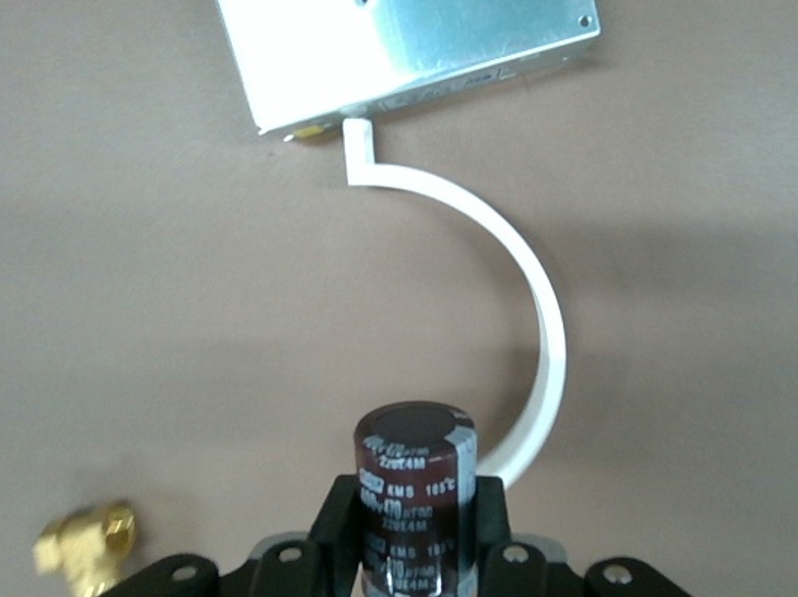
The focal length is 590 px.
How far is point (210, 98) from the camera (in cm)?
24.9
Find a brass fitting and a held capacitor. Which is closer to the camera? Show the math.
Brass fitting: pixel (85, 546), depth ≈ 27.0 cm
Held capacitor: pixel (414, 501), depth ≈ 13.0 cm
Comparison: 13.0 < 27.0
Closer to the camera: held capacitor
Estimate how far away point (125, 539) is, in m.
0.284
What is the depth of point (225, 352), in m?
0.272
